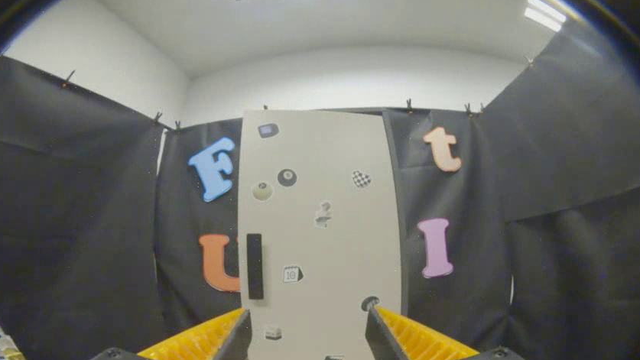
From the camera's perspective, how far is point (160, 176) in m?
1.148

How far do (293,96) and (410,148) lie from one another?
84.4 cm

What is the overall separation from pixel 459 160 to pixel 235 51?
189.8cm

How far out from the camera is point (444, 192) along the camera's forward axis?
1113 mm

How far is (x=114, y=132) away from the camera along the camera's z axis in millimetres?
882

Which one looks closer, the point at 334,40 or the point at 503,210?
the point at 503,210

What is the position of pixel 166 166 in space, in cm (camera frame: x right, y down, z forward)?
(-84.0, -11.8, 117.2)

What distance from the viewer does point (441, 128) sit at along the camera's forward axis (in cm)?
120.7

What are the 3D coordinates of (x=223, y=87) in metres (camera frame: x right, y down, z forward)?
(-0.734, -0.871, 1.720)

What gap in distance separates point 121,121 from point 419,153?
1550mm

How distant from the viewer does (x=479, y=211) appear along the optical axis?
3.424 feet

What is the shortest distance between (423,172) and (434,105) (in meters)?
0.566

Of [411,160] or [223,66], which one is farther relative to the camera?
[223,66]

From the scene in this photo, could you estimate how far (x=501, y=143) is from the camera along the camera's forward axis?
1011 mm

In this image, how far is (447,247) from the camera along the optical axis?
1.025m

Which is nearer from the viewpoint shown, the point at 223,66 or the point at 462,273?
the point at 462,273

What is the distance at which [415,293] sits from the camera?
97.8 cm

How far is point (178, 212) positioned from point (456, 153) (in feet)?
4.843

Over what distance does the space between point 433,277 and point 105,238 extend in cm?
153.2

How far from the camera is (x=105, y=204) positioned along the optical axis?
0.782 metres

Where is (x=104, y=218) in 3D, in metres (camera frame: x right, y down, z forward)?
(-0.951, 0.147, 0.761)
